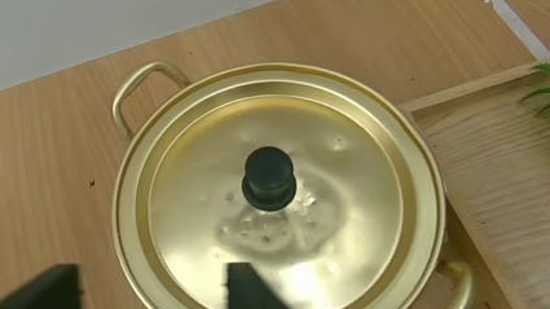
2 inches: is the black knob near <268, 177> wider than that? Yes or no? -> no
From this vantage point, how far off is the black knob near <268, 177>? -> about 9.4 inches
